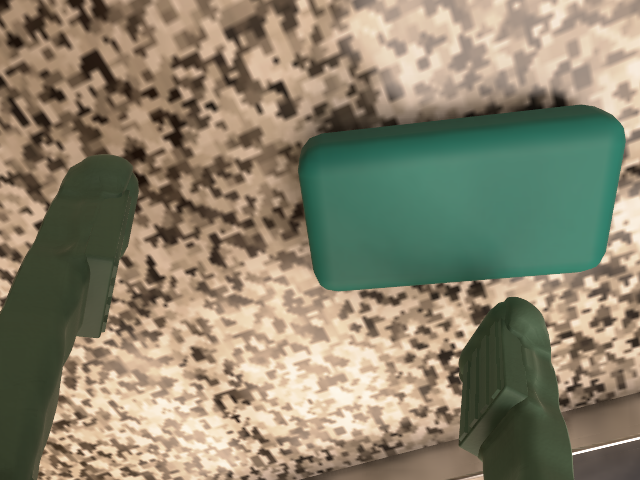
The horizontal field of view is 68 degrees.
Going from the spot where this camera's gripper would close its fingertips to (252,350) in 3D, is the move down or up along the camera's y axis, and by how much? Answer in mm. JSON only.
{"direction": "down", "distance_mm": 39}

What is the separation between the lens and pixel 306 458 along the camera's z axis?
0.773 feet

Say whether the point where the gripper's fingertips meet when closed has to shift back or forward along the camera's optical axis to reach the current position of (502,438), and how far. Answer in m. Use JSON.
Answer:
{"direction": "back", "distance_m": 0.033}

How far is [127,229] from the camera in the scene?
0.401ft

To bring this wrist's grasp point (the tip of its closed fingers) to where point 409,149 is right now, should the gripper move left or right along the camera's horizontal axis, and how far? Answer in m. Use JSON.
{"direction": "right", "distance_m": 0.027}

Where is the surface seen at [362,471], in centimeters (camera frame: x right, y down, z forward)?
(2.1, 11.3, 23.2)

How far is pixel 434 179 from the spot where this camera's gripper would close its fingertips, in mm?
44

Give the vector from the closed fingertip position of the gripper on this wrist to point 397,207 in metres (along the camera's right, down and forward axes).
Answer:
(0.025, -0.019, 0.006)

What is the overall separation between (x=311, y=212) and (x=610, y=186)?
8.7 cm

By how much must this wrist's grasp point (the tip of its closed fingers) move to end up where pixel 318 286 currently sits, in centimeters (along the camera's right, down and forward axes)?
(0.1, 1.0, 5.1)

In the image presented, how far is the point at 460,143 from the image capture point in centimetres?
13.4

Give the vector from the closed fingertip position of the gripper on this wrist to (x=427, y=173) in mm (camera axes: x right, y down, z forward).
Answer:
(33, -28, 0)

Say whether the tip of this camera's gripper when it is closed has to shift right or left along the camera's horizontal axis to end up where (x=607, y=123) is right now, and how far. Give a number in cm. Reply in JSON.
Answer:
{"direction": "right", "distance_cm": 8.1}

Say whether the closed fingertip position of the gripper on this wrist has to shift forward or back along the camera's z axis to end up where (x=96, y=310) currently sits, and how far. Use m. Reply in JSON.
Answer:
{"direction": "back", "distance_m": 0.038}

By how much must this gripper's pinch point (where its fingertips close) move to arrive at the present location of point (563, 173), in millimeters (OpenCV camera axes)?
(71, -28, -1)

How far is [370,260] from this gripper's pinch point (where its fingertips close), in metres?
0.023

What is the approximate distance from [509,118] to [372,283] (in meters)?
0.065

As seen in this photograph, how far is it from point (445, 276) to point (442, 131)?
0.152 ft

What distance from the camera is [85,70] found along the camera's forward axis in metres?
0.152

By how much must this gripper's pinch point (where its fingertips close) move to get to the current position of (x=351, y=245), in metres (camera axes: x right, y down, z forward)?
(0.012, -0.007, 0.013)
